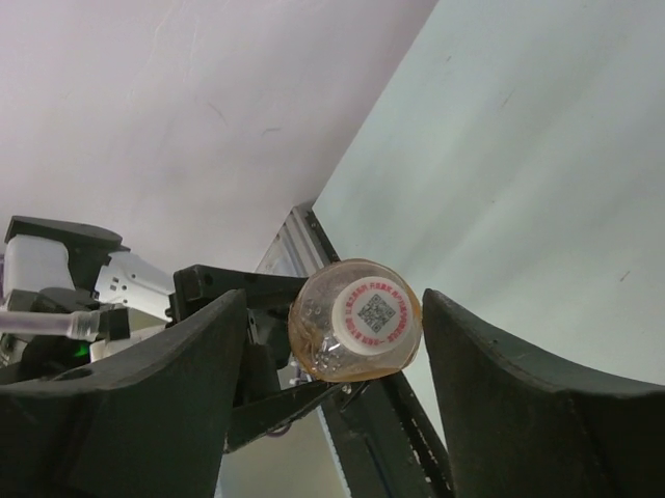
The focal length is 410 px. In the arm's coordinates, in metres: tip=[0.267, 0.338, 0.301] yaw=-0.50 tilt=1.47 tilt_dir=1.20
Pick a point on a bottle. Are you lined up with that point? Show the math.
Bottle: pixel (354, 315)
Going straight down, the gripper lands at: (362, 306)
Error right in the picture ≈ -0.003 m
Error up in the picture ≈ -0.003 m
Picture right, in the arm's axes = (cos(yaw), sin(yaw)) = (cos(-0.50), sin(-0.50)) = (0.878, -0.479)
Picture up, in the arm's axes = (-sin(yaw), cos(yaw)) = (0.479, 0.878)
Move = error right * picture right + error up * picture up = -0.003 * (0.878, -0.479) + (-0.003) * (0.479, 0.878) = (-0.004, -0.001) m
New position = tip + move = (0.267, 0.338) + (-0.004, -0.001) = (0.263, 0.337) m
Distance to move = sqrt((-0.004)^2 + (-0.001)^2) = 0.004 m
Lined up (within 0.02 m)? 0.004 < 0.02, so yes
